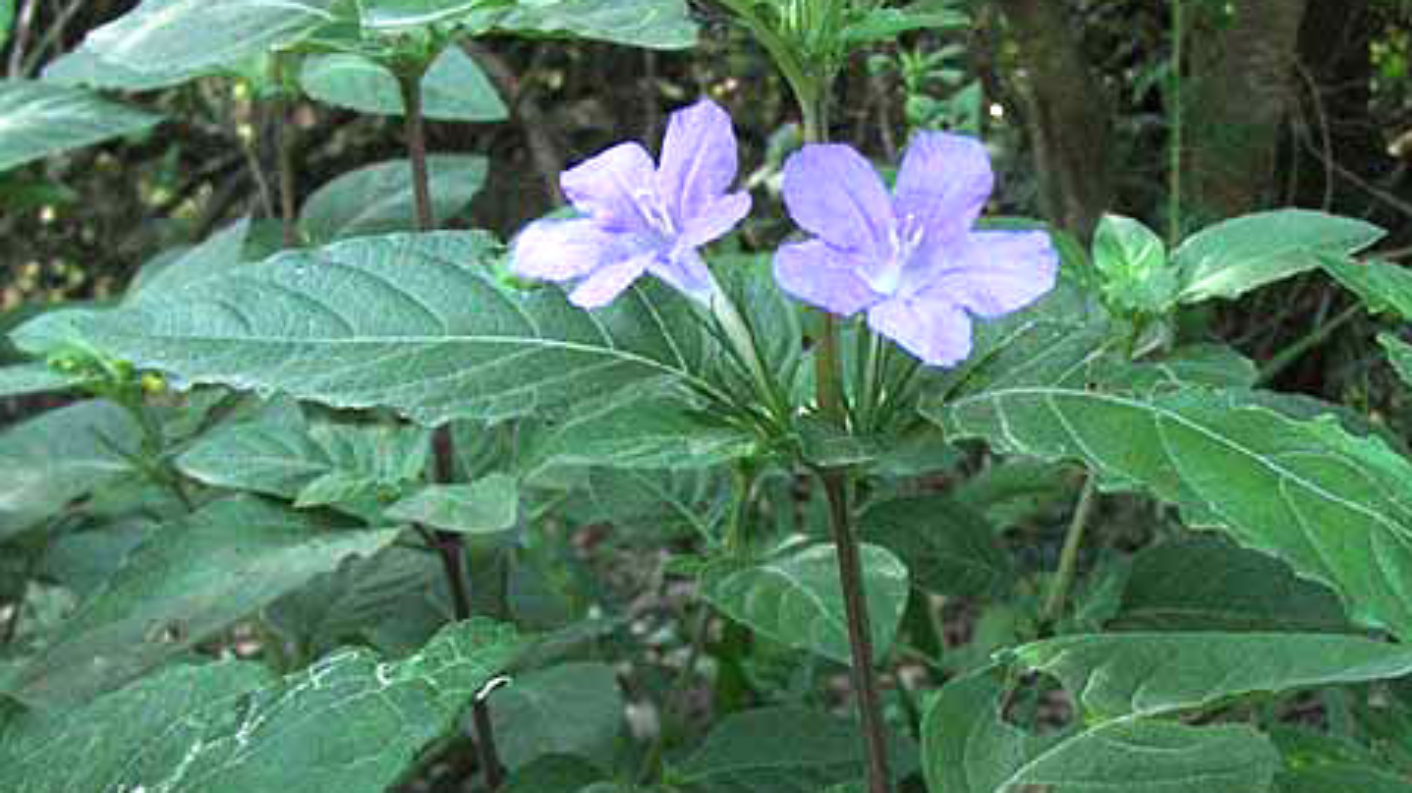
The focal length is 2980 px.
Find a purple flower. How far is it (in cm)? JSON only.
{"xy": [909, 246], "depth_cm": 42.8}
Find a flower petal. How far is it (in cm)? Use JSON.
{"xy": [994, 272], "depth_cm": 42.7}
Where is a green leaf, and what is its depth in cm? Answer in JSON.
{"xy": [390, 334], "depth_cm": 44.2}
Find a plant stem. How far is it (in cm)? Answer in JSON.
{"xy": [452, 561], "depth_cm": 57.7}
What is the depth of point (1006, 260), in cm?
42.8
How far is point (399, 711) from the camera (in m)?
0.42
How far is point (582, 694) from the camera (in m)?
0.62
